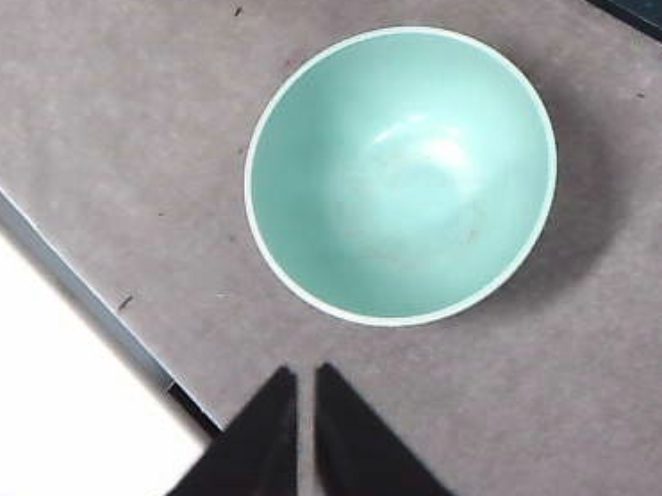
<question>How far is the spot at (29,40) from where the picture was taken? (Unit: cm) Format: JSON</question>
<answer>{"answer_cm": 44.4}</answer>
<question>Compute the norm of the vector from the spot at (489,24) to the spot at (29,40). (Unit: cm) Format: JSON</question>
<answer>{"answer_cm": 25.5}</answer>
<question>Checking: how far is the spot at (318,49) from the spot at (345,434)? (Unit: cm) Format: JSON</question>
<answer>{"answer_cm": 31.9}</answer>
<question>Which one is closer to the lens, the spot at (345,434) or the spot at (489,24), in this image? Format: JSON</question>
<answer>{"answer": "spot at (345,434)"}</answer>
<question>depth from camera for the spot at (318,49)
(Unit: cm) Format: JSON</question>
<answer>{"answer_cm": 39.3}</answer>
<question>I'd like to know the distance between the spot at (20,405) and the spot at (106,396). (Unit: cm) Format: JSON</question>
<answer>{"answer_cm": 4.6}</answer>
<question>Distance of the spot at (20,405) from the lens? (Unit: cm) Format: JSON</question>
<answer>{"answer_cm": 38.7}</answer>
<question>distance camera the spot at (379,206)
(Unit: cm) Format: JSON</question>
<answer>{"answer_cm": 36.2}</answer>
